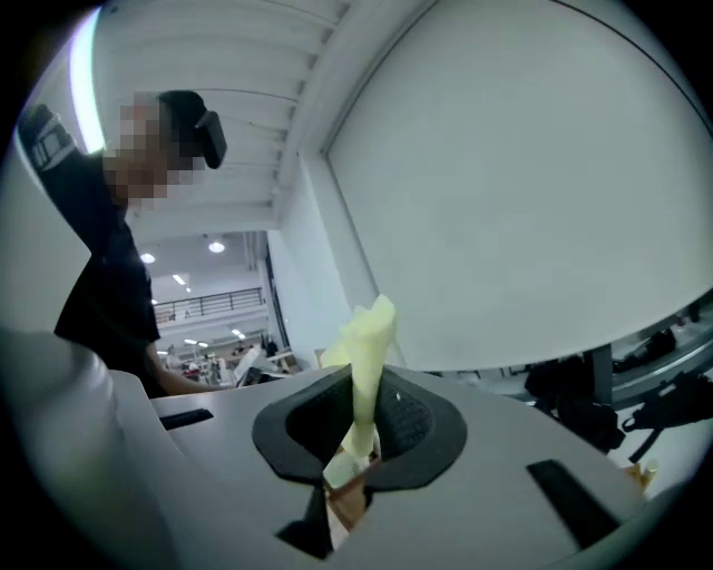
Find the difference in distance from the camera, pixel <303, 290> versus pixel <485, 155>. Approx. 1135 mm.
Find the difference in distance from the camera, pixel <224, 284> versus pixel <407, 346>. Approx. 4939 mm.
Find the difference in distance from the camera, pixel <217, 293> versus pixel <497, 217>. Approx. 5152 mm.
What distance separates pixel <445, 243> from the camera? Approx. 646 mm.
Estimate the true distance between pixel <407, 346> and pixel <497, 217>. Approx. 750 mm.
